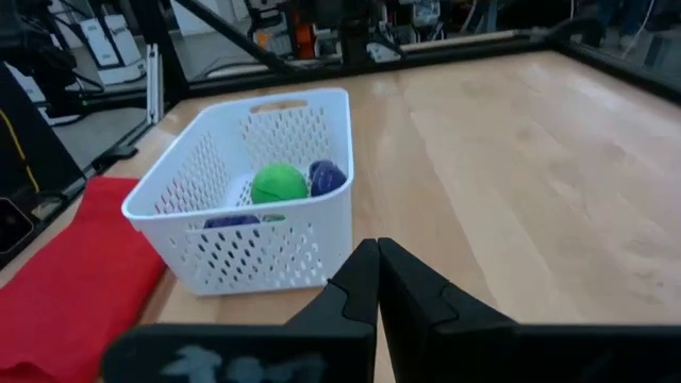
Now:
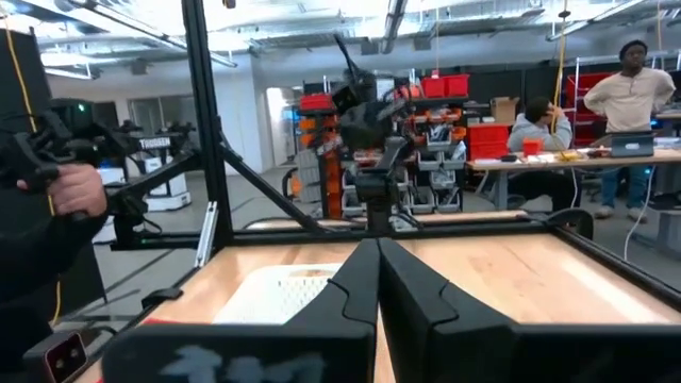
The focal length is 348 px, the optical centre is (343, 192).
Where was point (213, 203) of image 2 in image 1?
[153, 46]
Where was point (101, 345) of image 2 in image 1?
[52, 211]
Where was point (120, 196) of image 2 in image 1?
[33, 46]
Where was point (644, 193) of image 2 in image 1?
[642, 15]
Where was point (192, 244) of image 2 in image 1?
[142, 100]
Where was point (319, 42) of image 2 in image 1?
out of view
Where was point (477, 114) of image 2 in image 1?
out of view
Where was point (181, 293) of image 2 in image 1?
[136, 150]
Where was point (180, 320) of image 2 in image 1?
[138, 178]
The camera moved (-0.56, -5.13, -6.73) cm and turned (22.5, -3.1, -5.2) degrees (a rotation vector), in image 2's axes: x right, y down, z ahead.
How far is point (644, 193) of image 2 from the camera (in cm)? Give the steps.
Match in image 1: (642, 15)
Lens distortion: small
Without the rotation = (642, 15) rotated by (-22.5, 3.1, 5.2) degrees = (653, 187)
Disparity in x = 653 - 644 = 9 px, too small to triangulate
Depth by eye ~ 244.7 cm
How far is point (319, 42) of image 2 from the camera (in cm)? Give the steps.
Match in image 1: out of view, so can't triangulate
Depth by eye ~ 423.5 cm
